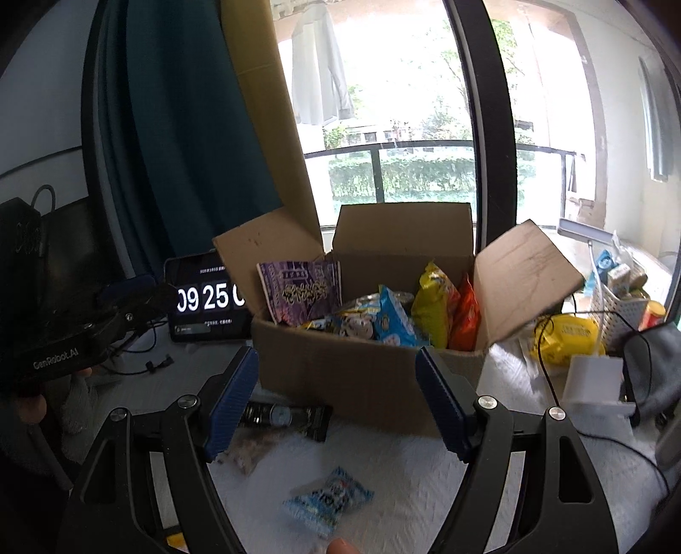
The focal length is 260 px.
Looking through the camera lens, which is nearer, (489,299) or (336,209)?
(489,299)

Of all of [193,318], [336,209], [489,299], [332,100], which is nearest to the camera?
[489,299]

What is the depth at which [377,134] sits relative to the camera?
163.7cm

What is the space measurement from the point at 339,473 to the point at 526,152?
2123 mm

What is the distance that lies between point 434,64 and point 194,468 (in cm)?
205.7

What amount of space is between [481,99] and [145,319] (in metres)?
0.535

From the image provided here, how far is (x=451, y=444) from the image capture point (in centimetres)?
6.9

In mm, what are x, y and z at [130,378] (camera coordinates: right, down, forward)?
(-414, 200, 376)

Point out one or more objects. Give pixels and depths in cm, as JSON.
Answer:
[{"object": "purple packet", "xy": [302, 293], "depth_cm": 39.9}, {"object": "small blue packet", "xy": [329, 503], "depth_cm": 18.1}, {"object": "yellow bag", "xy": [434, 307], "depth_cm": 32.9}, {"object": "open cardboard box", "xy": [366, 374], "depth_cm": 25.4}, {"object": "orange bag", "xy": [466, 318], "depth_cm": 31.5}]

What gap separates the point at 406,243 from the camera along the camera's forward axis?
44.6 cm

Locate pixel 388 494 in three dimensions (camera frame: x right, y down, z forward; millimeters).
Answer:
(53, 225, 200)

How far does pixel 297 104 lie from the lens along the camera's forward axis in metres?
1.148

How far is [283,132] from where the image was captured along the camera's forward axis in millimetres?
373

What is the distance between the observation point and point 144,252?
0.515m

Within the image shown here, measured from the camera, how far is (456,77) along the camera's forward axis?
125.9cm

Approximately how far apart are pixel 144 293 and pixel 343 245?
39.3cm

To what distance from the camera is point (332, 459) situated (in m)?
0.252
